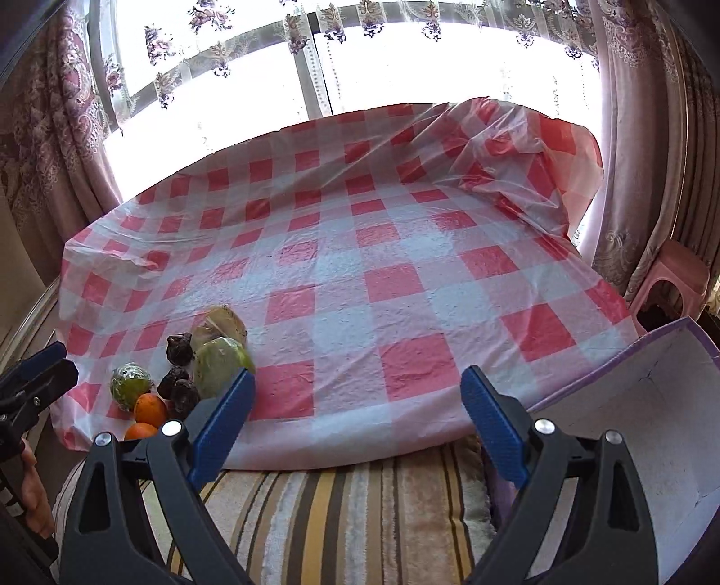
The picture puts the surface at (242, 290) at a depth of 345 mm.
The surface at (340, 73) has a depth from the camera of 534 mm.
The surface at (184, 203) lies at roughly 554 mm from the camera.
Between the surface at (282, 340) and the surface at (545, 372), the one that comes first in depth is the surface at (545, 372).
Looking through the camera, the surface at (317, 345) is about 247 mm away.
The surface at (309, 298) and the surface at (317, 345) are 70 mm apart.
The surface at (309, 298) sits 301 mm from the camera.
